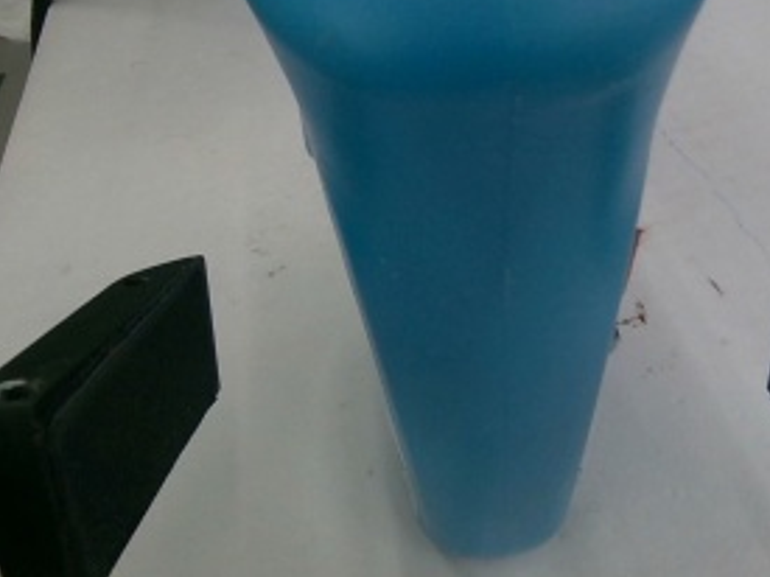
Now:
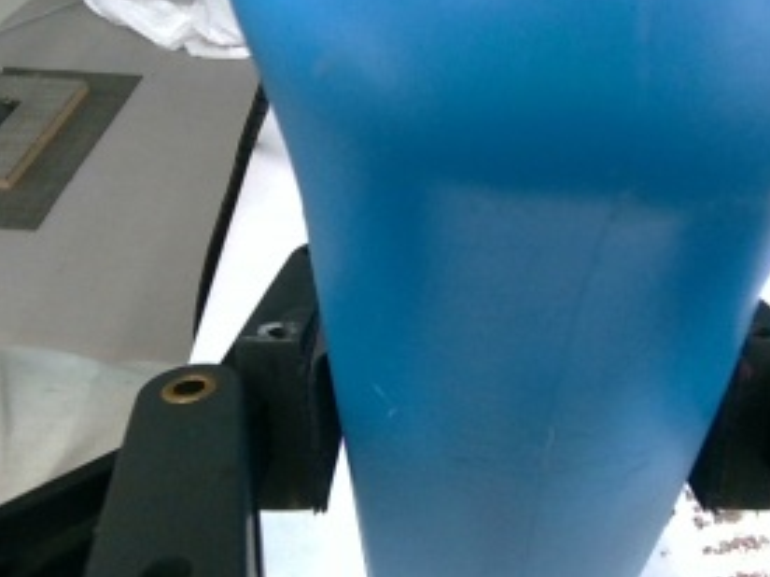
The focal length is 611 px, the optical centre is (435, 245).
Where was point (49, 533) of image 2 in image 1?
on the gripper
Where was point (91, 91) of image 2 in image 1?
out of view
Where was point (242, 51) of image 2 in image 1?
[104, 25]
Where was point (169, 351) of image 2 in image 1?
hidden
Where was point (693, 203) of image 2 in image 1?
on the gripper
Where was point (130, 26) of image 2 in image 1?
out of view
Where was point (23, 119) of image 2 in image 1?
out of view
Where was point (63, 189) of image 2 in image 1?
out of view
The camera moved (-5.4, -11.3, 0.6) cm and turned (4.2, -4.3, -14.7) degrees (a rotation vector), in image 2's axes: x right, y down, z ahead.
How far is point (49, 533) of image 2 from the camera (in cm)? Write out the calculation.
In image 1: it moves with the camera, so can't triangulate
Depth by eye ≈ 6.2 cm
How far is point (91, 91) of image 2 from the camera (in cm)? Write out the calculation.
In image 1: out of view, so can't triangulate
Depth by eye ≈ 158.0 cm
